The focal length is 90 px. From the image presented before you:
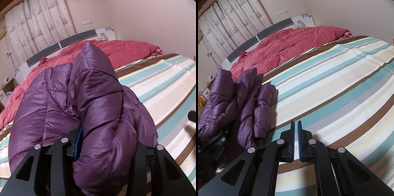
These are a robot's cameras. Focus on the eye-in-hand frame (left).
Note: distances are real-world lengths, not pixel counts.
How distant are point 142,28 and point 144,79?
1624mm

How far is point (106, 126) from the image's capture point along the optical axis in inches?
2.98

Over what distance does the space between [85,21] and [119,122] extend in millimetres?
2625

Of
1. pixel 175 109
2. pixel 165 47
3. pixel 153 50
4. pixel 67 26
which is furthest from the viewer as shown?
pixel 67 26

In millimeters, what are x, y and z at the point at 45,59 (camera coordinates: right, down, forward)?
(-1084, -805, 1573)

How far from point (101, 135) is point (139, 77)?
343 mm

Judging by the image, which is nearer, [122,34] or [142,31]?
[142,31]

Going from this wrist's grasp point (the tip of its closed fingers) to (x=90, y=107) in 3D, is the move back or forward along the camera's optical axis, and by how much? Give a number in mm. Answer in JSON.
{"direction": "back", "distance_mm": 39}

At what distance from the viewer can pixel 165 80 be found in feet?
0.950

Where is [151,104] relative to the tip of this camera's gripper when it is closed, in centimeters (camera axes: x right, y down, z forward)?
(15.3, -2.3, 10.3)

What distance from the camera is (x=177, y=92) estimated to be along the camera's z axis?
22.9 centimetres

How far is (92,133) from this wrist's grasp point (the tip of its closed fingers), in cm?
5.5

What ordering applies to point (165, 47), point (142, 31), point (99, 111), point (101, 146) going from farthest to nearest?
point (142, 31) → point (165, 47) → point (99, 111) → point (101, 146)

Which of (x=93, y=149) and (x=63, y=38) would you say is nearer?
(x=93, y=149)

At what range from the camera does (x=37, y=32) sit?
1416 mm

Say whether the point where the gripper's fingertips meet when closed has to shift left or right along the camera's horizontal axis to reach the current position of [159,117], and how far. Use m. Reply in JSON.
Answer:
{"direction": "right", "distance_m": 0.154}

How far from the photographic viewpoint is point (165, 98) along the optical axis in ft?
0.755

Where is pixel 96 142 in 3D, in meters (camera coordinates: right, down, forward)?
(-0.001, 0.034, 0.067)

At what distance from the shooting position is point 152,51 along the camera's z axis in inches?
24.71

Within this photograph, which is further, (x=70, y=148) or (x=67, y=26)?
(x=67, y=26)

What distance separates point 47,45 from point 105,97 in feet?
7.762

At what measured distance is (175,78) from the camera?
0.282 m

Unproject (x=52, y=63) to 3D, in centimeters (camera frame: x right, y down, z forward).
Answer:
(-73.9, -57.5, 130.8)

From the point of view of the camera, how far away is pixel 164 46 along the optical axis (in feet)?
3.380

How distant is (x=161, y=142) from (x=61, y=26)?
2503 mm

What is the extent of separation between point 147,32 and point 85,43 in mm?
1235

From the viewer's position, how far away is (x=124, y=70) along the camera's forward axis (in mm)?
415
